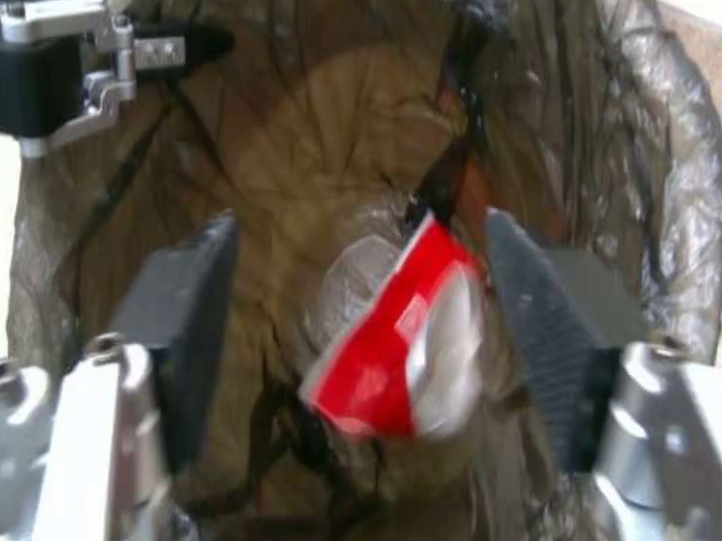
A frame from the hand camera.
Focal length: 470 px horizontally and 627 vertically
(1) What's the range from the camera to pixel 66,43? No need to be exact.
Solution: The camera is 0.17m from pixel 66,43.
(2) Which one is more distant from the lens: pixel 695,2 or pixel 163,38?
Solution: The farther one is pixel 695,2.
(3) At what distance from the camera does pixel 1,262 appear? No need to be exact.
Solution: 0.83m or so.
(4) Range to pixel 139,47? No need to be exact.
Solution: Approximately 0.20m.
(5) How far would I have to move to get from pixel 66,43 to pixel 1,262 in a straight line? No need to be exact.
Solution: The distance is about 0.87m.
